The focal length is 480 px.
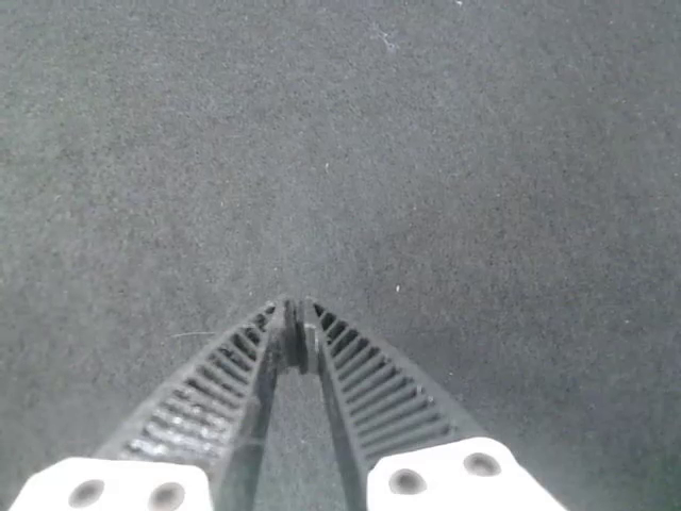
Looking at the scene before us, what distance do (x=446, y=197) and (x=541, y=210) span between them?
30mm

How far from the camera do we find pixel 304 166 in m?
0.166

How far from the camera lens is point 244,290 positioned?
6.38 inches

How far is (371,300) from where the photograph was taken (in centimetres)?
15.7

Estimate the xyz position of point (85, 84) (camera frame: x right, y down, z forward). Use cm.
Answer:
(-9.2, -6.0, 18.0)

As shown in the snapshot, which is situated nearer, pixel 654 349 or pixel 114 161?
pixel 654 349

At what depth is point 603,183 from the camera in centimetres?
15.3

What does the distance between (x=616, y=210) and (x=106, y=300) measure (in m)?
0.170

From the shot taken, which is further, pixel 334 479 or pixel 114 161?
pixel 114 161

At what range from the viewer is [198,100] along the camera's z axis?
17.4cm

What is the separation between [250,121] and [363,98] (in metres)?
0.040

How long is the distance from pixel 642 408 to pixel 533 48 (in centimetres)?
11.8

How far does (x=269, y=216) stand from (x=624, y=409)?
0.408 ft

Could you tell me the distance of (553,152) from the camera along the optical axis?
6.16 inches

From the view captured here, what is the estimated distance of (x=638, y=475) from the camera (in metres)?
0.140

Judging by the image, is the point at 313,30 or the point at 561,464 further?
the point at 313,30

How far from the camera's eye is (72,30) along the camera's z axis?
0.184 m

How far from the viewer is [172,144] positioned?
0.172m

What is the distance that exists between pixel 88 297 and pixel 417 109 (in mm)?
130

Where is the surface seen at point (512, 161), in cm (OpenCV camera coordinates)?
(5.8, -2.8, 15.8)

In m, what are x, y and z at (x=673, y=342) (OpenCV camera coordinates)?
(0.101, 0.028, 0.144)
